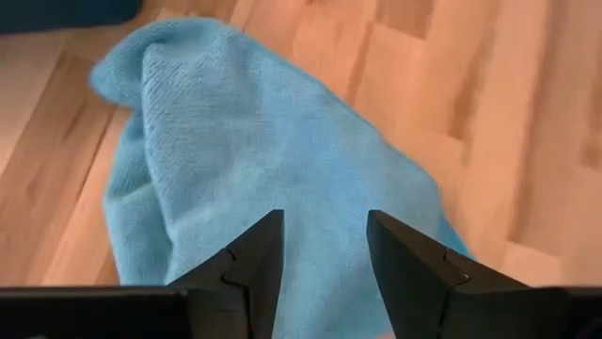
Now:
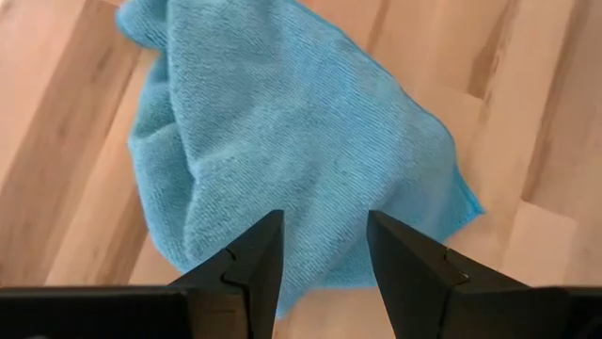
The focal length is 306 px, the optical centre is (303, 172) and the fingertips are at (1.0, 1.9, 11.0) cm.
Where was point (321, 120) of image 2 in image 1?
[303, 176]
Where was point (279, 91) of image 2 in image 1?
[261, 147]
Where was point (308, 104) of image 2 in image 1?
[290, 160]
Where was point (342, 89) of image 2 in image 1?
[324, 144]
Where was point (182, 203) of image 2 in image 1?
[160, 269]
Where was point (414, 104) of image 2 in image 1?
[396, 154]
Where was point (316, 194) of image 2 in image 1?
[301, 257]
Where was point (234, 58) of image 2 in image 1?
[212, 116]
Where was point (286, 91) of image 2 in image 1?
[267, 147]
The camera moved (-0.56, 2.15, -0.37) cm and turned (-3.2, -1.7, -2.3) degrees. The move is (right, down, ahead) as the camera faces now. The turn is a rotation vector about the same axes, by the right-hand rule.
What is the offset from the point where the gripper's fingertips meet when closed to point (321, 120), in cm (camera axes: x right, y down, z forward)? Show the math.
In image 1: (303, 176)
Lens distortion: small
With the camera's turn undone = (303, 176) rotated by (3.2, 1.7, 2.3) degrees = (312, 159)
Shift in y = 159 − 120 = 39 px
Pixels from centre = 159 − 172 = -13 px
Depth = (focal length × move down − pixels from centre × move ahead) / shift = (306 × 2.15 − (-13) × (-0.37)) / 39 = (657.9 − 4.81) / 39 = 653.09 / 39 = 16.7 cm
Right of the camera = (x − centre x) × depth / focal length = (321 − 303) × 16.7 / 306 = 1.0 cm
Down from the camera = (y − centre y) × depth / focal length = (120 − 172) × 16.7 / 306 = -2.8 cm
Offset = (right, down, depth) − fingertips = (1.0, -2.8, 16.7) − (1.0, 1.9, 11.0) = (0.0, -4.7, 5.7) cm
Is that point where the fingertips would close? no
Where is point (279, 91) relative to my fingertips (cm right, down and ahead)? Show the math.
In image 1: (261, 147)
Lens distortion: small
With the camera's turn undone = (261, 147) rotated by (3.2, 1.7, 2.3) degrees = (271, 128)
Shift in y = 128 − 91 = 37 px
Pixels from centre = 128 − 172 = -44 px
Depth = (focal length × move down − pixels from centre × move ahead) / shift = (306 × 2.15 − (-44) × (-0.37)) / 37 = (657.9 − 16.28) / 37 = 641.62 / 37 = 17.3 cm
Right of the camera = (x − centre x) × depth / focal length = (279 − 303) × 17.3 / 306 = -1.4 cm
Down from the camera = (y − centre y) × depth / focal length = (91 − 172) × 17.3 / 306 = -4.6 cm
Offset = (right, down, depth) − fingertips = (-1.4, -4.6, 17.3) − (1.0, 1.9, 11.0) = (-2.4, -6.5, 6.3) cm
Is that point where the fingertips would close? no
